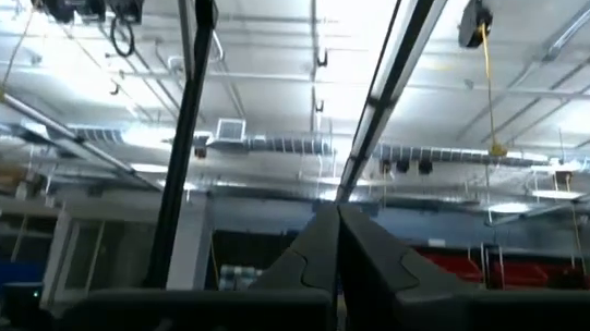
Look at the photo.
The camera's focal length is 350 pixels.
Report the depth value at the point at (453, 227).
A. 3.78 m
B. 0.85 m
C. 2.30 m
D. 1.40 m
A
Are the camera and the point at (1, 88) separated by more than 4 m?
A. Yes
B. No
B
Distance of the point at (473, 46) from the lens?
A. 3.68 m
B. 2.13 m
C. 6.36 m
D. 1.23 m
B
